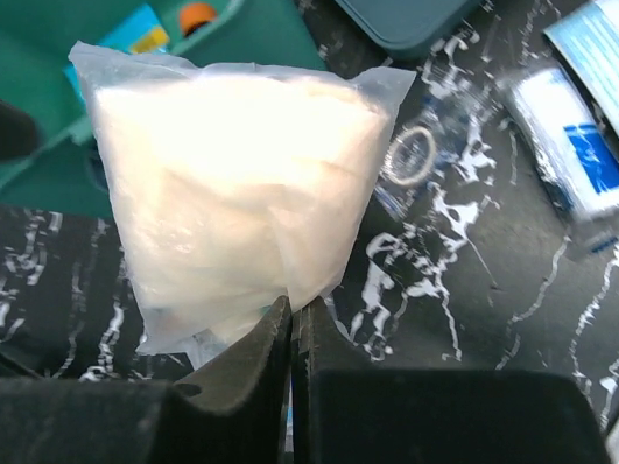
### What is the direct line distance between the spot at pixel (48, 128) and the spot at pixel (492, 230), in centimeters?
33.3 cm

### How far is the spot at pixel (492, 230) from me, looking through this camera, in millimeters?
272 mm

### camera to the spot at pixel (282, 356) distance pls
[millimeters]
91 mm

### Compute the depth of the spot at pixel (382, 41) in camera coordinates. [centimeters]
28.5 cm

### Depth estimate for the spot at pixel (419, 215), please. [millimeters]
290 mm

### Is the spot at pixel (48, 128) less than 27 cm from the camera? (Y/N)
N

